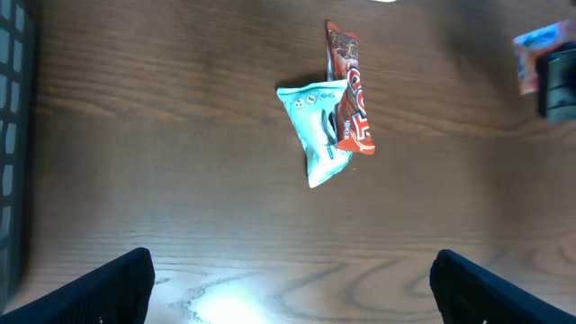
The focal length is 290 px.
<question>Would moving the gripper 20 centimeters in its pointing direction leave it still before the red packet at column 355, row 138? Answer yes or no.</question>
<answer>yes</answer>
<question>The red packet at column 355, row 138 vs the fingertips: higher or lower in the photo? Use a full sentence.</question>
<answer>The red packet at column 355, row 138 is higher in the photo.</answer>
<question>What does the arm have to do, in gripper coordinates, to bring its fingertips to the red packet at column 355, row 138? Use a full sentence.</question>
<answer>The gripper should go 7.3 centimeters right, 5.0 centimeters down and 24.2 centimeters forward.</answer>
